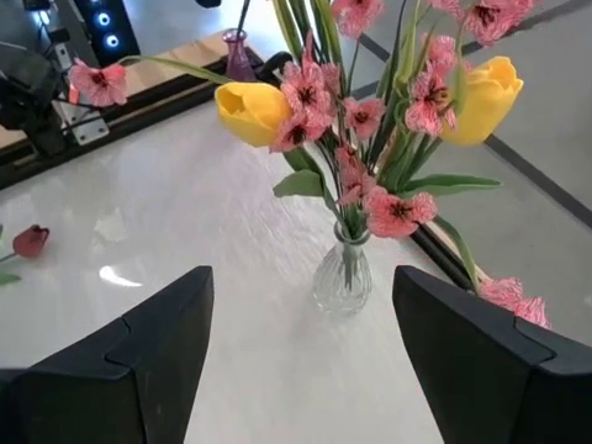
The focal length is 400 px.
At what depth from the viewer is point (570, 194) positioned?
1.66m

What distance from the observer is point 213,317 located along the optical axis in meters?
0.48

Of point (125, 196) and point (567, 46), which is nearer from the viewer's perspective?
point (125, 196)

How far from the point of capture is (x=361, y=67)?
6.787 ft

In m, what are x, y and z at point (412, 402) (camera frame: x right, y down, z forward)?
(0.124, 0.193, 0.433)

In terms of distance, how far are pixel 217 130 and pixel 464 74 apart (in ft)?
1.79

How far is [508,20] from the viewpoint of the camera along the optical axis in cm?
17.1

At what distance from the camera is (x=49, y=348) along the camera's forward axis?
462 millimetres

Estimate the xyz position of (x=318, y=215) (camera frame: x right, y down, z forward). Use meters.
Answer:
(0.031, -0.010, 0.570)

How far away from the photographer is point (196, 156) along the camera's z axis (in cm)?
63.4

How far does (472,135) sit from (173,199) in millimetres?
462

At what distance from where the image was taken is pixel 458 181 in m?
0.28

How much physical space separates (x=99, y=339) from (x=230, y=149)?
60.0cm

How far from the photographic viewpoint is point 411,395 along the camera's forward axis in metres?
0.44

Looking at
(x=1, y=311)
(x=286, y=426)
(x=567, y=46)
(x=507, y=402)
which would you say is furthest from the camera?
(x=567, y=46)

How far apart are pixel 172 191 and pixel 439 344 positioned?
0.56 metres

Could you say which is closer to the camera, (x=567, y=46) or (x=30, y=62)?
(x=30, y=62)
